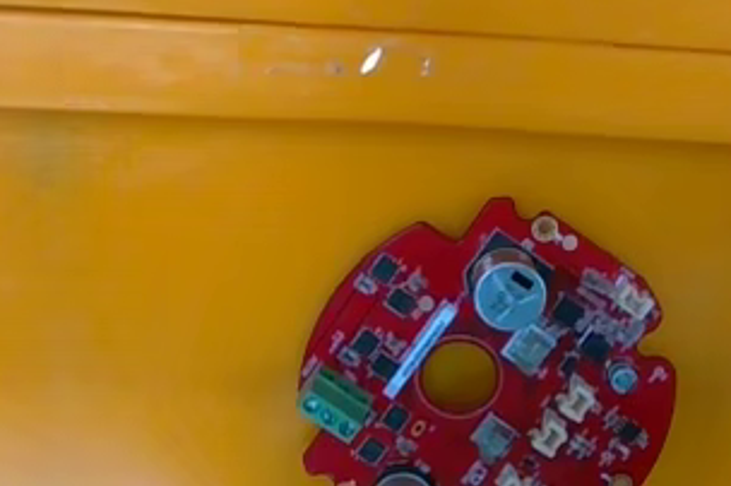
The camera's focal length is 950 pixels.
Do you know how wide the green block at pixel x=337, y=407 is (centimetres)? Format: JSON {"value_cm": 1.7}
Quick one: depth of the green block at pixel x=337, y=407 (centimetres)? Format: JSON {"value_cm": 22.1}
